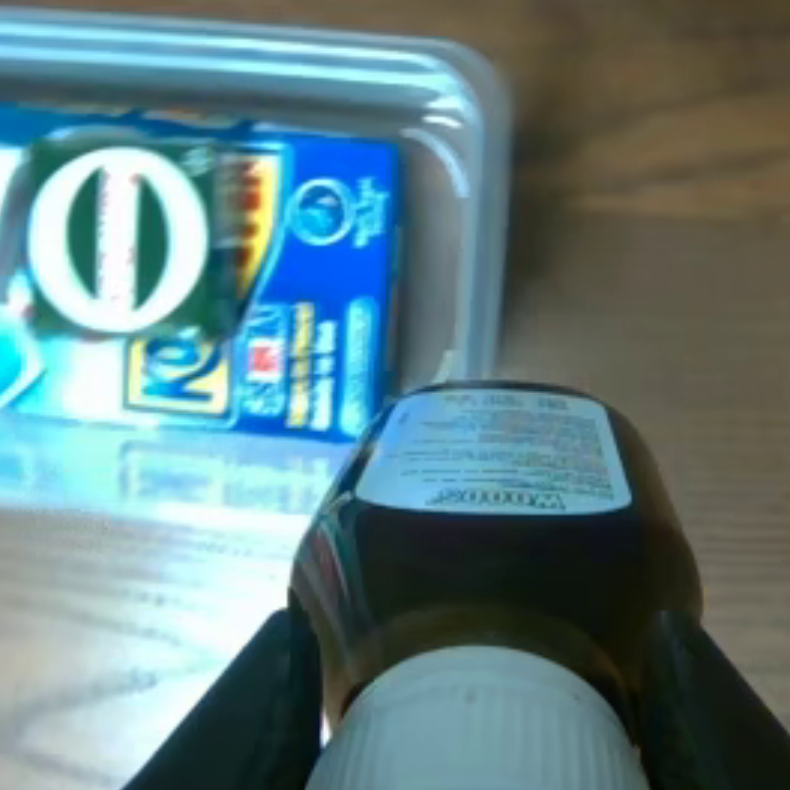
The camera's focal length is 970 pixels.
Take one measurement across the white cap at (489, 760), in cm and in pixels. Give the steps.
Real size ≈ 2.5 cm
Edge pixels: (321, 760), (638, 760)
Size in the image = 638 − 321 = 317 px
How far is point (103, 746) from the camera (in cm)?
38.8
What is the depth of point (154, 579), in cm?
37.6
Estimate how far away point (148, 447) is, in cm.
34.3
